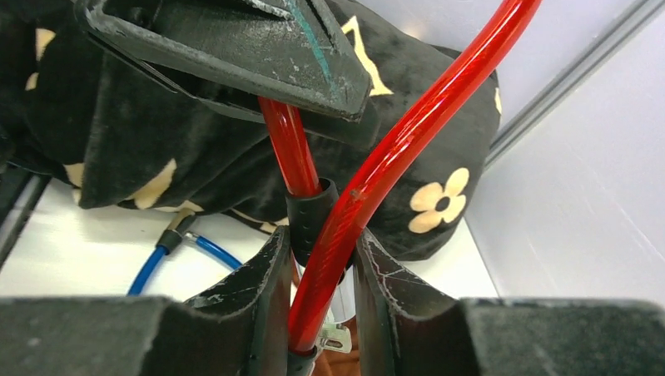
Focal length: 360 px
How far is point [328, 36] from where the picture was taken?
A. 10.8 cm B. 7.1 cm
A
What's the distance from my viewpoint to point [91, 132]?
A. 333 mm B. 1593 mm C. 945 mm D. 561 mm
A
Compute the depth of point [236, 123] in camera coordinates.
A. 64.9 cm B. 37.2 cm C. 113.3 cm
B
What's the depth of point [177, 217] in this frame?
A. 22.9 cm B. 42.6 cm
B
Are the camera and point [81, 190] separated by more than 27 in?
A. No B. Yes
A
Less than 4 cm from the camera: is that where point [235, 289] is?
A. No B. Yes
A
